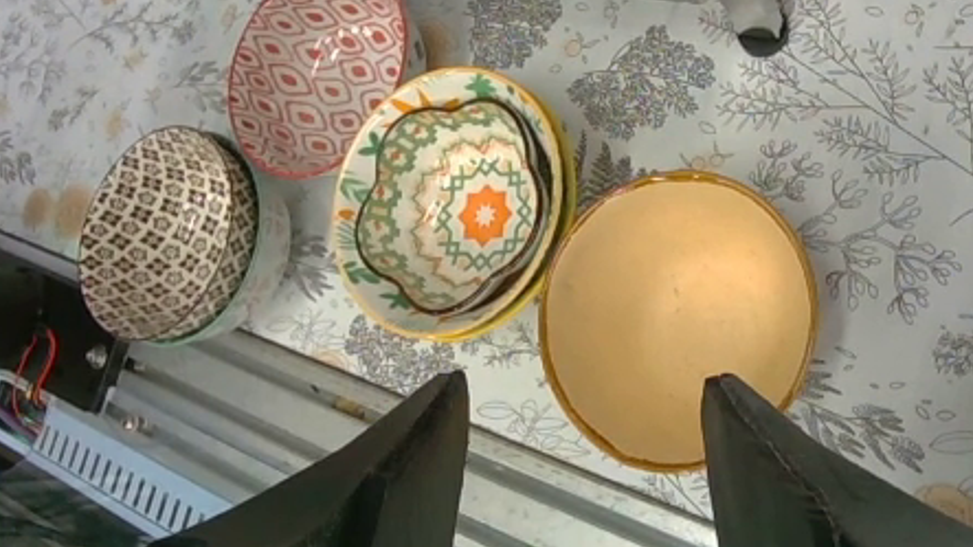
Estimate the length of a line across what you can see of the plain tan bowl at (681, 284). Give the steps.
True size ≈ 11.1 cm
Edge pixels: (559, 397), (792, 233)
Size in the image = √((792 - 559)² + (397 - 233)²) = 285 px
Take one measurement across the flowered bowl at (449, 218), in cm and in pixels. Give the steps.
True size ≈ 9.9 cm
Edge pixels: (420, 309), (487, 100)
Size in the image = √((487 - 420)² + (309 - 100)²) = 219 px
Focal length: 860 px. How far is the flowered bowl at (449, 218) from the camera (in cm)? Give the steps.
Depth = focal length · true size / size in the image = 860 · 9.9 / 219 = 38.9 cm
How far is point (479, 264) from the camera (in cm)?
40.6
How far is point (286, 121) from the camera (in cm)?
47.3
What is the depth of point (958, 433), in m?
0.338
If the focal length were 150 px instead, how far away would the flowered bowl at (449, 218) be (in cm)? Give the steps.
Depth = focal length · true size / size in the image = 150 · 9.9 / 219 = 6.8 cm
